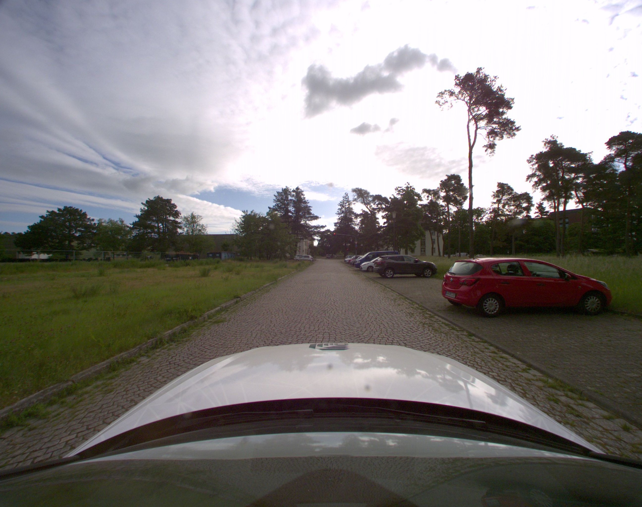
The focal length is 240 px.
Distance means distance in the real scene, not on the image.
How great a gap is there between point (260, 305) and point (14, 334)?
4793mm

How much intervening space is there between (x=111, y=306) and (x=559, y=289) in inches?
474

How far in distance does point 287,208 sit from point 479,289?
64862mm

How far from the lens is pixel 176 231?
77256 millimetres

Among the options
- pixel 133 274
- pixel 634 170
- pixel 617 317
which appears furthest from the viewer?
pixel 634 170

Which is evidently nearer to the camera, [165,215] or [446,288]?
[446,288]

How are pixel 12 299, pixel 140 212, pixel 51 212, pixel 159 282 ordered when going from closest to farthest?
pixel 12 299, pixel 159 282, pixel 140 212, pixel 51 212

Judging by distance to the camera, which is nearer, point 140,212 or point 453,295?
point 453,295

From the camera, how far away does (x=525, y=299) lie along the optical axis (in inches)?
237

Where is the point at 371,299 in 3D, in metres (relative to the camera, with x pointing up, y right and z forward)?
(-1.60, 1.56, 8.22)

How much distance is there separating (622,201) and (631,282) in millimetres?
53206

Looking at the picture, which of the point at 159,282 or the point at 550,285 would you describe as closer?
the point at 550,285

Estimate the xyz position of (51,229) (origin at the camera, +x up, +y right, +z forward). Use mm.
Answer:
(6219, -75630, 66310)

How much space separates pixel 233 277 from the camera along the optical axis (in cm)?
1630

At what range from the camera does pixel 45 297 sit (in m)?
8.62

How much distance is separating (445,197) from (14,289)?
54.4 m

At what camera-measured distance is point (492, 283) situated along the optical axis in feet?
19.9

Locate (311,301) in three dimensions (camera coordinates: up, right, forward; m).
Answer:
(-1.57, -0.46, 7.76)

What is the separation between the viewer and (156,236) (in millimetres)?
70747

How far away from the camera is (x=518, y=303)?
6.07m

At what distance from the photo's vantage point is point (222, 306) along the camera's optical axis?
285 inches

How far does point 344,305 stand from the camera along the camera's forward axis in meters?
7.09

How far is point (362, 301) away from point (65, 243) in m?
109
